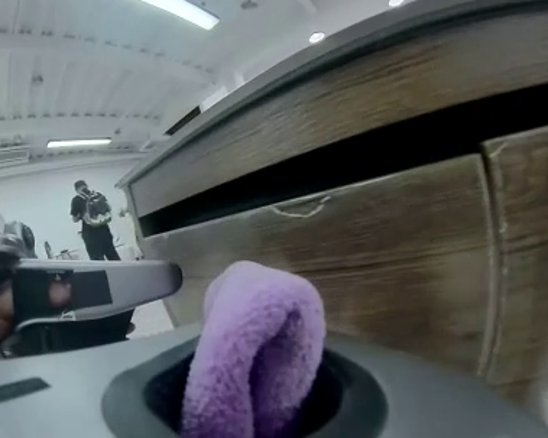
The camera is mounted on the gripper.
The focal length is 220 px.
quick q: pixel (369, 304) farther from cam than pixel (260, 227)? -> No.
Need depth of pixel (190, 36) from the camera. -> 215.1 cm.
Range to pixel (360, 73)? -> 11.7 cm.
